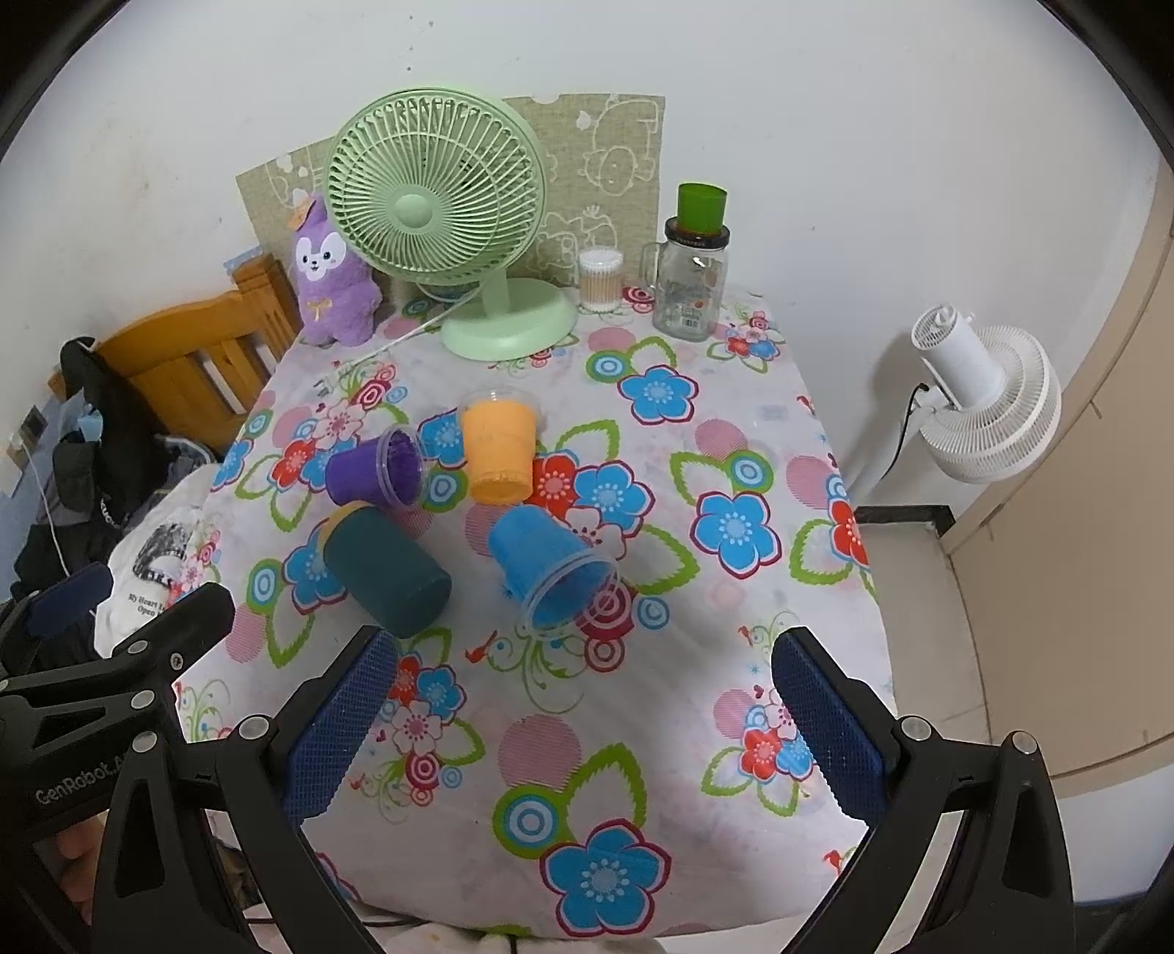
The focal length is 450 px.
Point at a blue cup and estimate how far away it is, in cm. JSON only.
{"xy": [547, 569], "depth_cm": 28.4}
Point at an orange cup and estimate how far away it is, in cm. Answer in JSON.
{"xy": [500, 452], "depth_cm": 35.6}
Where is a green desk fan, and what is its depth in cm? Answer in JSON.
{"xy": [441, 213], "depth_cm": 31.5}
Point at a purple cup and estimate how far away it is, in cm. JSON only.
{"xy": [375, 470], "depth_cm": 33.8}
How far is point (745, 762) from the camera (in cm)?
26.6
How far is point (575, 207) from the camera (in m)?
0.505
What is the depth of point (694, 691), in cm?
30.0
